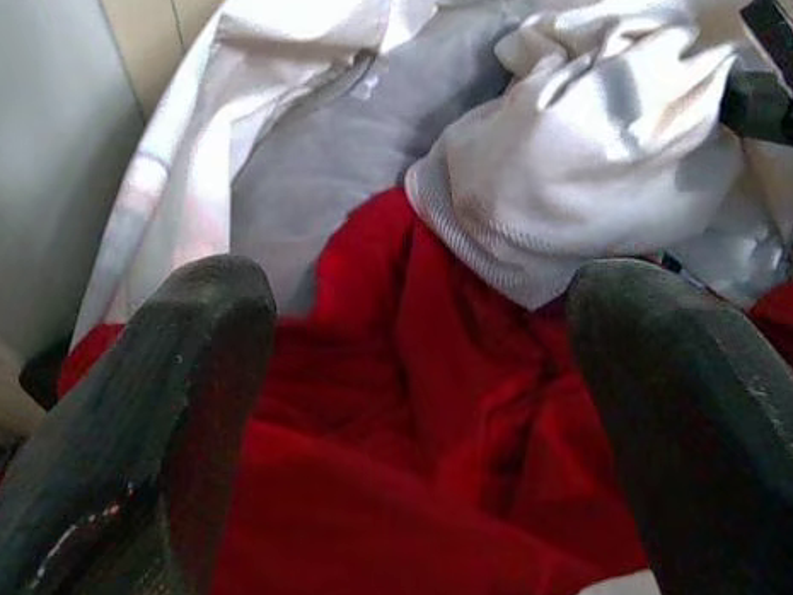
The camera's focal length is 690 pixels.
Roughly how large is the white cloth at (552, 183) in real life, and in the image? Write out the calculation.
Physical size ~ 14.7 cm
Opposite edges: (468, 265), (696, 45)
Size in the image = sqrt((696 - 468)**2 + (265 - 45)**2) = 317 px
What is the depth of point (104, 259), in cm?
23.1
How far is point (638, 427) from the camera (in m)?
0.080
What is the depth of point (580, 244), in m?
0.308
